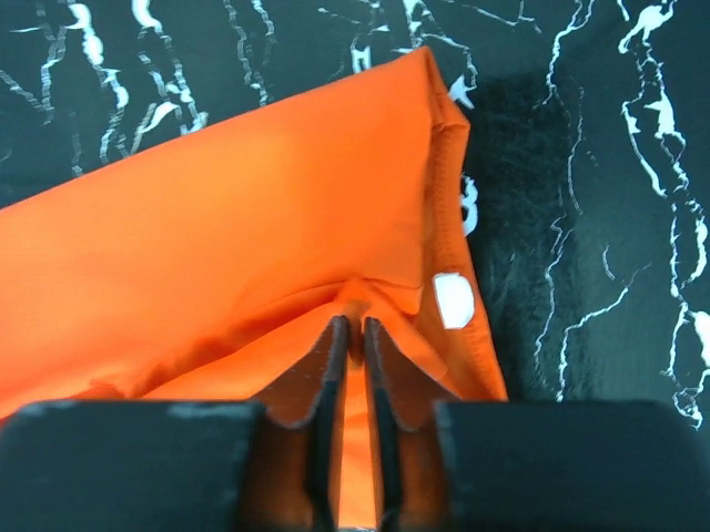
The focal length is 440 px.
In a straight line, how far is the orange fabric at (x=175, y=274) from the fingertips?
a) 21.3 centimetres
b) 12.6 centimetres
c) 7.4 centimetres
d) 36.0 centimetres

b)

